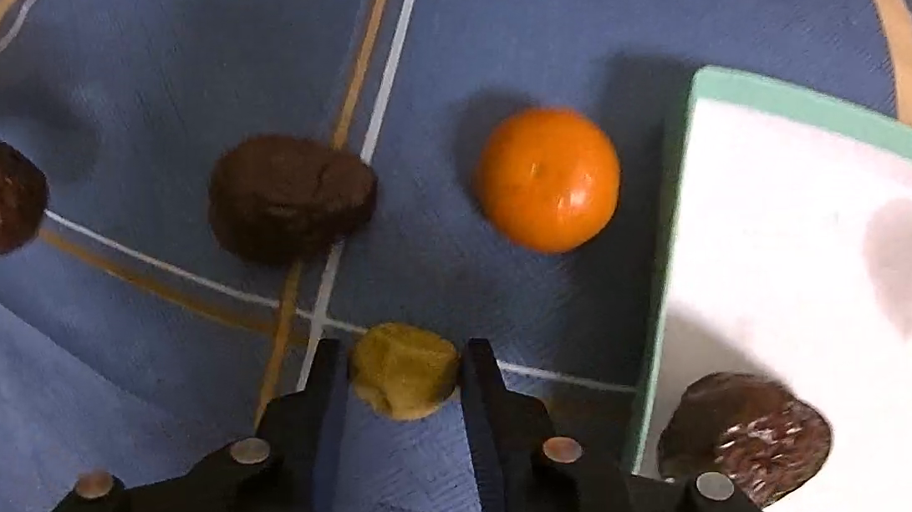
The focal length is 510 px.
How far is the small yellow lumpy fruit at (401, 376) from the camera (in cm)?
12.3
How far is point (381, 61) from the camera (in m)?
0.15
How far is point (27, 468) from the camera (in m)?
0.14
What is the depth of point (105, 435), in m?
0.14
